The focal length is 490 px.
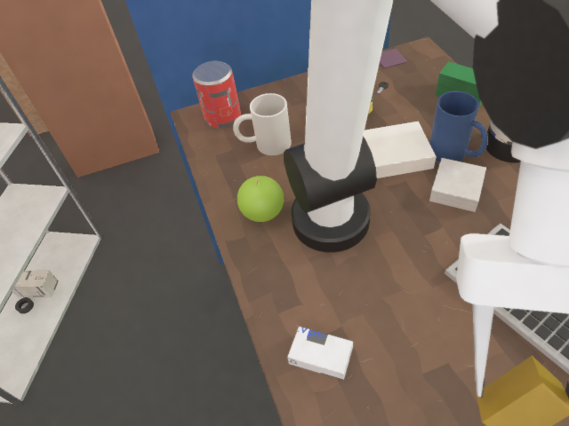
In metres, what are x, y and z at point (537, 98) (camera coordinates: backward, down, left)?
(-0.292, -0.070, -0.155)

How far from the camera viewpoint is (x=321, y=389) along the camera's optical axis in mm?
634

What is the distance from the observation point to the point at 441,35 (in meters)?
2.604

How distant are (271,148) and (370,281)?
32.2cm

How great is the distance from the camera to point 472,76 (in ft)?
3.041

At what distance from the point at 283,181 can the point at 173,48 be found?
490 mm

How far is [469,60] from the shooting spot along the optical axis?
244.4cm

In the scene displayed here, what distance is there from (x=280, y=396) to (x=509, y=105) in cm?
46.9

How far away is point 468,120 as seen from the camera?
2.583 feet

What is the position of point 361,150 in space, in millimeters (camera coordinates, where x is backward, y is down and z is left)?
(-670, -86, -106)

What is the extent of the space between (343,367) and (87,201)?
1.713 metres

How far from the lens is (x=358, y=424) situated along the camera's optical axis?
602 millimetres

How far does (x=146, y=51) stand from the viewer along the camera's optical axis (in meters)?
1.123

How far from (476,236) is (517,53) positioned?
14.8cm

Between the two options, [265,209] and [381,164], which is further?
[381,164]

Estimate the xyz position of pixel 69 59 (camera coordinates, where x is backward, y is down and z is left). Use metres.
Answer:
(-1.778, -0.548, 0.761)

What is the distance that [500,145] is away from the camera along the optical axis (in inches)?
32.93

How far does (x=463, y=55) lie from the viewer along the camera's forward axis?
247.6 cm

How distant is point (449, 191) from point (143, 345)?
1.211 m
